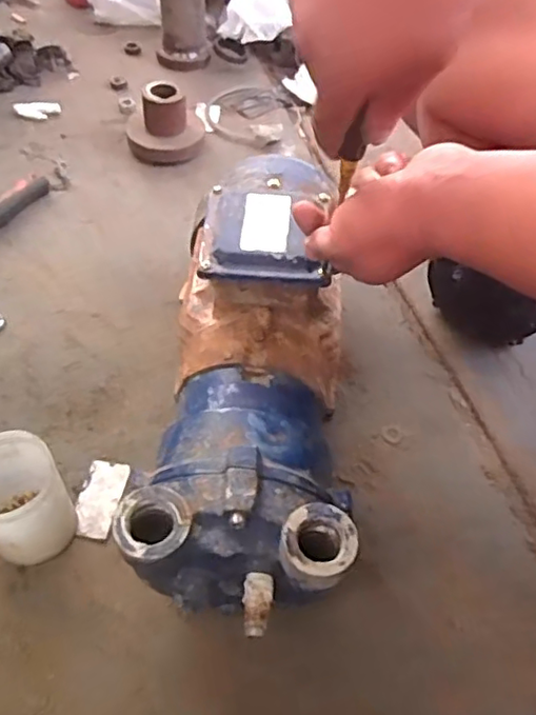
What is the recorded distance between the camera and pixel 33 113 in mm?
1052

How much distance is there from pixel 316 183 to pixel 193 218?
271mm

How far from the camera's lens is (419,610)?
573 millimetres

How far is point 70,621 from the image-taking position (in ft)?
1.77

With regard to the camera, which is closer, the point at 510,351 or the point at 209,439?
the point at 209,439

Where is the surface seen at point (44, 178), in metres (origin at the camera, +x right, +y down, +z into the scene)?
(-0.314, -0.251, 0.923)

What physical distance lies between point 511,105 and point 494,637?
0.43 metres

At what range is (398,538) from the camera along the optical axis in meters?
0.61

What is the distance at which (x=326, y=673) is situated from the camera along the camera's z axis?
1.755 feet

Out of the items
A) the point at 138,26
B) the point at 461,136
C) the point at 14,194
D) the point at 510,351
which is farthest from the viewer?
the point at 138,26

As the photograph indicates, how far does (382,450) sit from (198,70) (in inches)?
32.76

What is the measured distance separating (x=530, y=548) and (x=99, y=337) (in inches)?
20.14

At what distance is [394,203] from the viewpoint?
39.4 centimetres

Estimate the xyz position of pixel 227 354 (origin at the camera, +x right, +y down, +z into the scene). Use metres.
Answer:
(-0.034, -0.002, 0.550)

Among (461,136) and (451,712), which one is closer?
(461,136)

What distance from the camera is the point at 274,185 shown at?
0.66 m

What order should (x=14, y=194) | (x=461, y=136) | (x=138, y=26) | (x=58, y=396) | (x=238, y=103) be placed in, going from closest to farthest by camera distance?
(x=461, y=136) → (x=58, y=396) → (x=14, y=194) → (x=238, y=103) → (x=138, y=26)

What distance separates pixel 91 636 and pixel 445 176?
44.9 centimetres

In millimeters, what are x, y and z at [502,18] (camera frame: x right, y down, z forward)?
(150, -217, 419)

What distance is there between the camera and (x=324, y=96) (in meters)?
0.36

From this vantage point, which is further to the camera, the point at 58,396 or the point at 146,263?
the point at 146,263

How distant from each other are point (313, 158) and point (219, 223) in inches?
21.37

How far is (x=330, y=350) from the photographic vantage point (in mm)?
601
